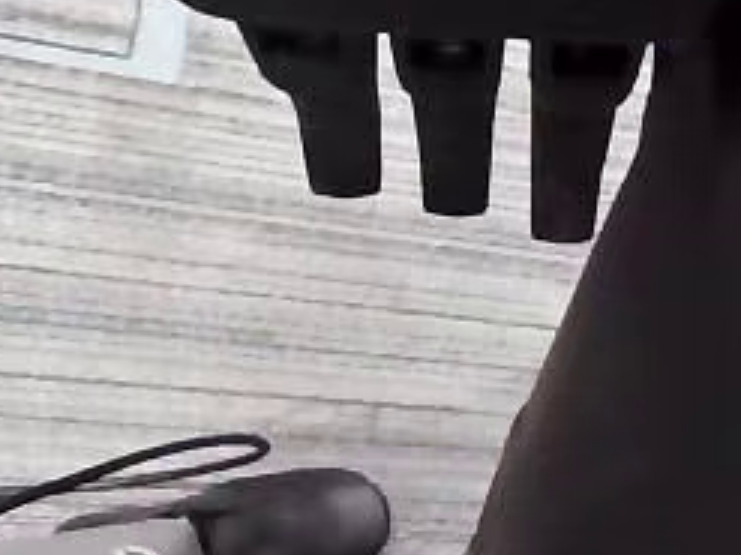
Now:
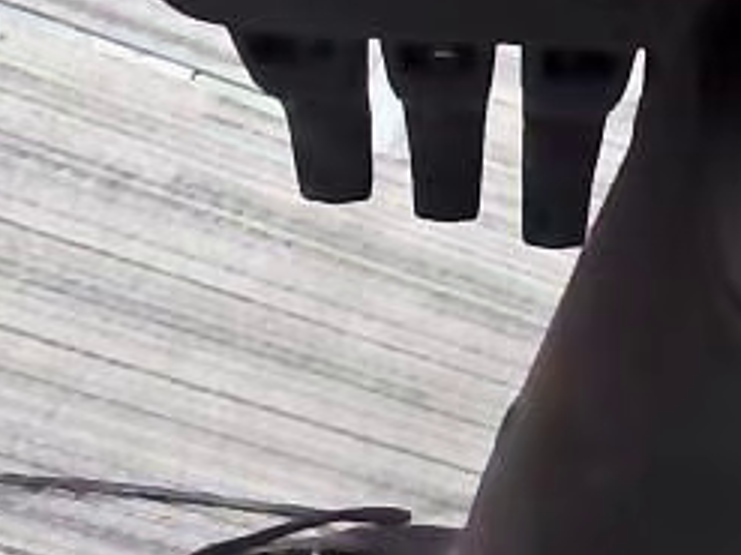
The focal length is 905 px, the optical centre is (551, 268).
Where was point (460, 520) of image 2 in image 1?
moved
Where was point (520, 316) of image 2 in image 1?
moved
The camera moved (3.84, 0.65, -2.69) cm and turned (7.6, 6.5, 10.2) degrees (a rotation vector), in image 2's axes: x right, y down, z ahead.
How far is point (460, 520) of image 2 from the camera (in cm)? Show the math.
Match in image 1: it moved, so can't triangulate
Estimated depth ~ 8.0 cm
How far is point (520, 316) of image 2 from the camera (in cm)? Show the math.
Match in image 1: it moved, so can't triangulate
Estimated depth ~ 8.4 cm
